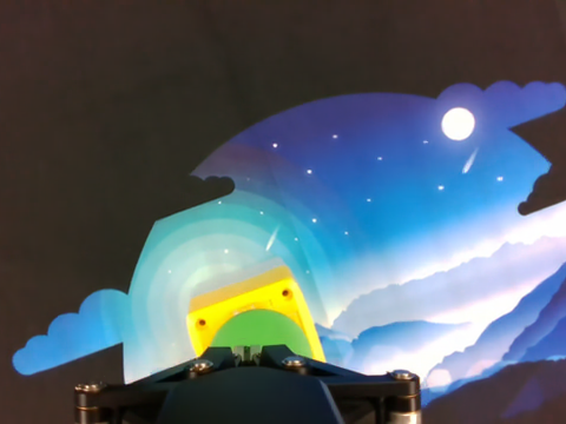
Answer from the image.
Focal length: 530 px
**Question:** Camera-to-point (300, 139) range? Report lengths in centimeters. No need to be exact. Write numbers in words.
**Answer:** Thirty-seven centimetres

**Question:** Of the two, point (208, 126) and the yellow box, which is closest to the camera?
**Answer:** The yellow box

